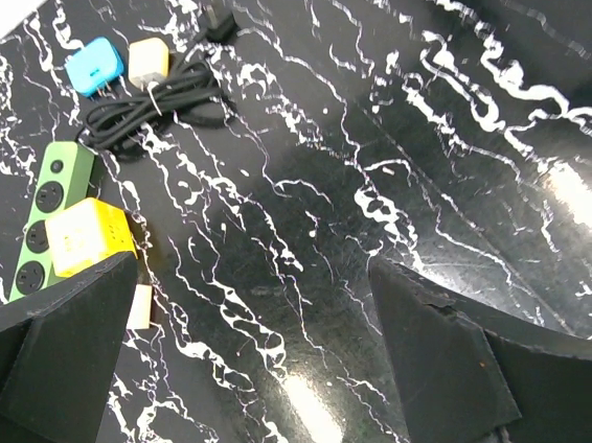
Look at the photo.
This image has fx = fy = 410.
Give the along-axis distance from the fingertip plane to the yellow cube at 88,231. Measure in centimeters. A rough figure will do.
15 cm forward.
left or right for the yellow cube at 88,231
Left, I think.
